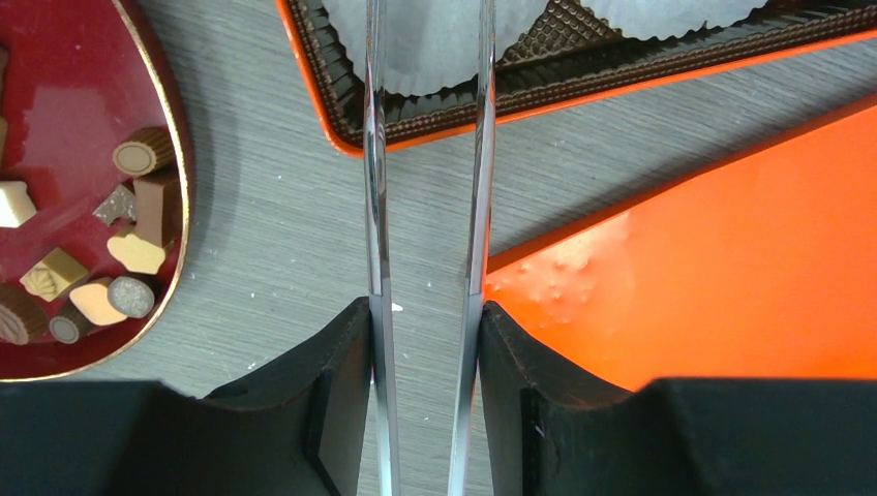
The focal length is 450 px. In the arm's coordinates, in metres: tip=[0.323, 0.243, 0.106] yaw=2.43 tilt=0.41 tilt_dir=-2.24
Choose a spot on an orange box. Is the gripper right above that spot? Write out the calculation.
Orange box: pixel (571, 66)
Spot straight below the gripper: (430, 208)
Gap right in the picture: about 0.056 m
Gap up in the picture: about 0.072 m
Picture right, in the arm's axes = (cos(yaw), sin(yaw)) = (cos(2.43), sin(2.43)) = (-0.757, 0.653)
Picture up, in the arm's axes = (-sin(yaw), cos(yaw)) = (-0.653, -0.757)
Move = gap right * picture right + gap up * picture up = 0.056 * (-0.757, 0.653) + 0.072 * (-0.653, -0.757) = (-0.089, -0.018) m
Goal = tip + move = (0.323, 0.243) + (-0.089, -0.018) = (0.234, 0.225) m
Distance to move = sqrt((-0.089)^2 + (-0.018)^2) = 0.091 m
Lined up (within 0.02 m)? 0.091 >= 0.02, so no
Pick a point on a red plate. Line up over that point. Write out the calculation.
Red plate: pixel (89, 88)
Spot straight below the gripper: (430, 208)
Gap right in the picture: about -0.156 m
Gap up in the picture: about 0.062 m
Picture right, in the arm's axes = (cos(yaw), sin(yaw)) = (cos(2.43), sin(2.43)) = (-0.757, 0.653)
Picture up, in the arm's axes = (-sin(yaw), cos(yaw)) = (-0.653, -0.757)
Move = gap right * picture right + gap up * picture up = -0.156 * (-0.757, 0.653) + 0.062 * (-0.653, -0.757) = (0.078, -0.149) m
Goal = tip + move = (0.323, 0.243) + (0.078, -0.149) = (0.401, 0.094) m
Distance to move = sqrt(0.078^2 + (-0.149)^2) = 0.168 m
Lined up to begin with (within 0.02 m)? 0.168 >= 0.02, so no
